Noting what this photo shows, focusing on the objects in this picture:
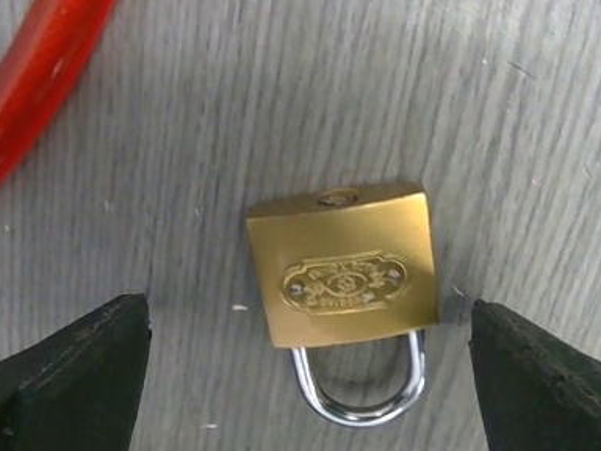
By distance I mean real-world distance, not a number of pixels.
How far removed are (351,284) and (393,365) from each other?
0.033 metres

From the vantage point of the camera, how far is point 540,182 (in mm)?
142

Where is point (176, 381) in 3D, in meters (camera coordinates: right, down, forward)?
(-0.030, 0.038, 0.164)

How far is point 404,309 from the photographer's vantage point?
0.466 ft

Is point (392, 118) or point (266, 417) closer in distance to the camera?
point (392, 118)

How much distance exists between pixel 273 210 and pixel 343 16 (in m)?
0.041

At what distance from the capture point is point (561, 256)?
0.148m

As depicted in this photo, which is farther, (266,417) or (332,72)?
(266,417)

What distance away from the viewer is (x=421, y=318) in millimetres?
143

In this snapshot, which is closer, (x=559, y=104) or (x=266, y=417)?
(x=559, y=104)

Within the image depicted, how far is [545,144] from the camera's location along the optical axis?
0.138 metres

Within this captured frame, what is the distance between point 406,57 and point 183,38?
4.4cm

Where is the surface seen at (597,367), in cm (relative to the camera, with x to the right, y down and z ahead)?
(4.5, 2.1, 10.1)

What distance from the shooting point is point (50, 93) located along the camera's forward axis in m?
0.130

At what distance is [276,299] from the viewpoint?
0.141 meters

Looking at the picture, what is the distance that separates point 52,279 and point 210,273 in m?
0.036

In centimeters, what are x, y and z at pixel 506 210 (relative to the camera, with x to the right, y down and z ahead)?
(4.4, -0.3, 14.4)

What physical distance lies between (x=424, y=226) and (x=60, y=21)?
79mm

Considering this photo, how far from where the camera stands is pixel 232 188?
0.474 ft

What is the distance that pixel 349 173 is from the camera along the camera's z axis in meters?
0.142

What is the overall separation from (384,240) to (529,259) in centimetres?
3.6
